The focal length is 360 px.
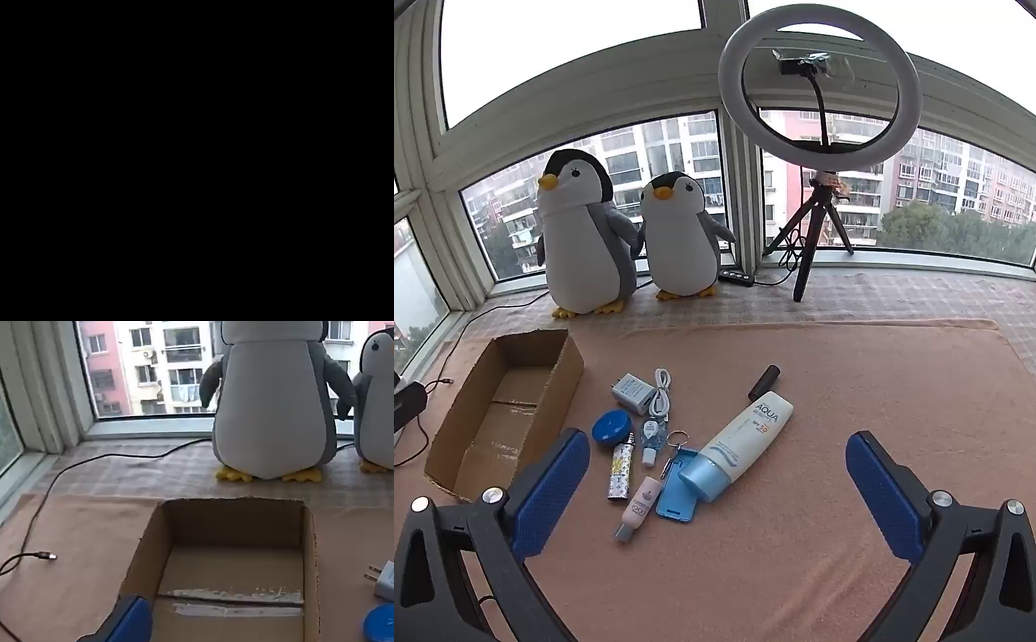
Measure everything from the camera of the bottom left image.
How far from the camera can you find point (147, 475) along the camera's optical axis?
1.891 feet

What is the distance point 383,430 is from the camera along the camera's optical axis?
44.8 cm

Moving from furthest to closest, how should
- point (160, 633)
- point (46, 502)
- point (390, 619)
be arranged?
point (46, 502)
point (160, 633)
point (390, 619)

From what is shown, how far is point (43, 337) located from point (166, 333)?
0.225 metres

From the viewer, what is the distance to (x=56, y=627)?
1.191 feet

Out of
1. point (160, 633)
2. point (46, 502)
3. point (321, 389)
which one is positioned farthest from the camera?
point (46, 502)

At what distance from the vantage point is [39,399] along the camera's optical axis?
622mm

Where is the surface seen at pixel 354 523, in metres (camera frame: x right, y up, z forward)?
(0.192, -0.052, 0.411)

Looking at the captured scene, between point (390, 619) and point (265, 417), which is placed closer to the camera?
point (390, 619)

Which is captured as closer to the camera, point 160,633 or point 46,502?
point 160,633

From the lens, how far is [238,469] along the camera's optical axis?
51.8 cm

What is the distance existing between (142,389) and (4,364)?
0.273 m

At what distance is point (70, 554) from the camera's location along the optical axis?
0.453 metres

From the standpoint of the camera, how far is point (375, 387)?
1.417 ft

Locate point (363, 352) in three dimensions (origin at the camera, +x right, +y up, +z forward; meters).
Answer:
(0.218, 0.180, 0.434)

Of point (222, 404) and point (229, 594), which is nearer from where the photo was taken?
point (229, 594)

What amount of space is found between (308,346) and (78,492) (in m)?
0.408

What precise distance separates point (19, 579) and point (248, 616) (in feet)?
1.006

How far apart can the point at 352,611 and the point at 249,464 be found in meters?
0.253

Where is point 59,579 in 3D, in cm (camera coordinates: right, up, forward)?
(-17.7, -11.7, 41.9)

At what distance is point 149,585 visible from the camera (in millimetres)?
361

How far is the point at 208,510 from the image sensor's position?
1.305 feet

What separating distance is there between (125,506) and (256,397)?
0.235 m
